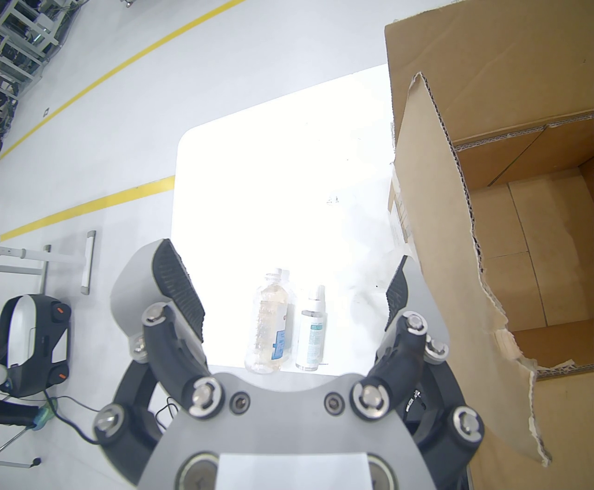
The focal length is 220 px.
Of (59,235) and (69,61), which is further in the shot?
(69,61)

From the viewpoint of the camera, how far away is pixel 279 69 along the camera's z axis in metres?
1.208

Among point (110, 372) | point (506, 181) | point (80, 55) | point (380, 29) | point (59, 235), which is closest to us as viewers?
point (506, 181)

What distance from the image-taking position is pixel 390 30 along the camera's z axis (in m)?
0.170

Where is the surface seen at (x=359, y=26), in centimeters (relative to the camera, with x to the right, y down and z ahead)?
(37.0, -114.1, 107.1)

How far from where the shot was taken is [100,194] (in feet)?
5.383

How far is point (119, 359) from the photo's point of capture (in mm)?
1338

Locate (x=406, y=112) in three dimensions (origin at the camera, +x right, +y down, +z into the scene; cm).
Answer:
(11.0, -12.6, 20.0)

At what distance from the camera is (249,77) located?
127.3 centimetres

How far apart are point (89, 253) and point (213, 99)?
4.658 feet

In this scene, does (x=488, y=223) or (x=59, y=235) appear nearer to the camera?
(x=488, y=223)

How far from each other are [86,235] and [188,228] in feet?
5.716

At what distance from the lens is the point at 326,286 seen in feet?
1.309

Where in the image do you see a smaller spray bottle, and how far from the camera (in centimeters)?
(313, 334), 36.8 centimeters

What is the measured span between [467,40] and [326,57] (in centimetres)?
125.8

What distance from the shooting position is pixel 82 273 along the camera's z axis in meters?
1.605

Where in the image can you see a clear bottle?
(271,320)

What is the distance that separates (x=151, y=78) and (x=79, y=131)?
37.19 inches

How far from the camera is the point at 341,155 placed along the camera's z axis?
0.404 metres
